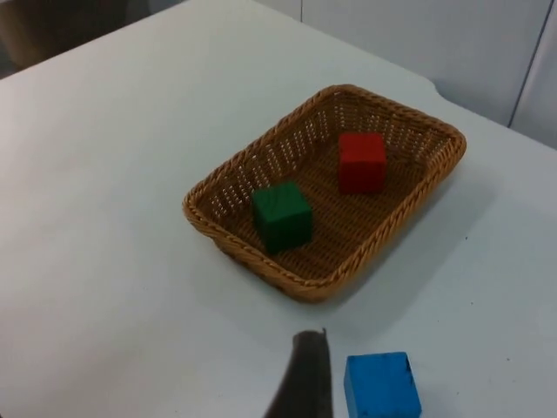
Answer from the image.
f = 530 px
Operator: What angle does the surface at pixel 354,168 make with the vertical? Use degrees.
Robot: 2°
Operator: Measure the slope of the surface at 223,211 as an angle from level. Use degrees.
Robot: 68°
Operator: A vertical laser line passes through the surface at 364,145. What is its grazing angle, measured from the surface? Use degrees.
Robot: 89°
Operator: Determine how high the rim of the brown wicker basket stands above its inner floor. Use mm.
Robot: 55 millimetres
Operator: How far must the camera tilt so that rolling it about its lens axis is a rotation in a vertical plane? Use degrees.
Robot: 45°
